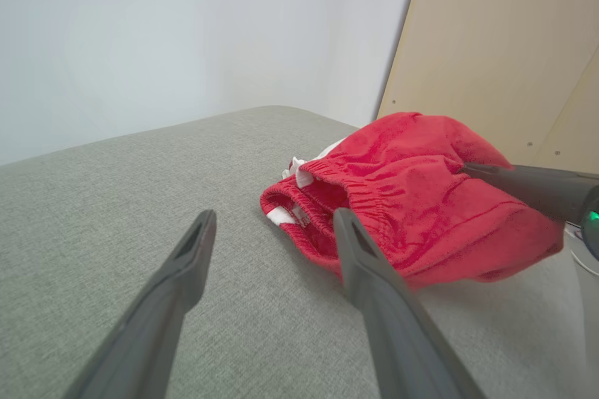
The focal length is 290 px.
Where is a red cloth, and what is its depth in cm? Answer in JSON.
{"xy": [455, 231], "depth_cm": 17.3}
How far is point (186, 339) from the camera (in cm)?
14.5
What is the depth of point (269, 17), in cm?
65.7
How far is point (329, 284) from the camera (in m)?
0.189
